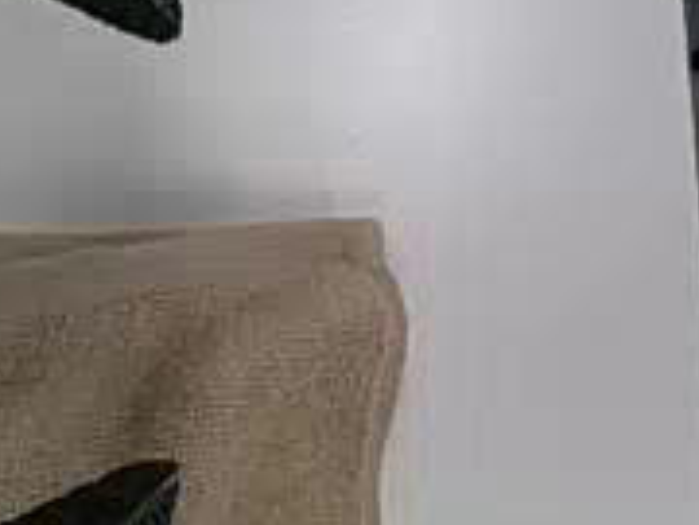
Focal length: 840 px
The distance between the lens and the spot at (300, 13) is 10.6 inches.
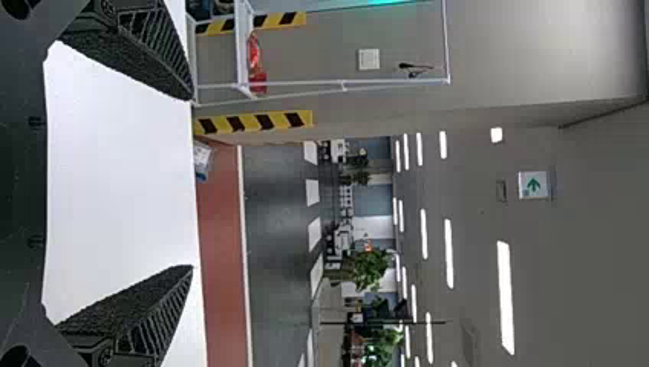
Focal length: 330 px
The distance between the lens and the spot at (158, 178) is 17.0 inches.
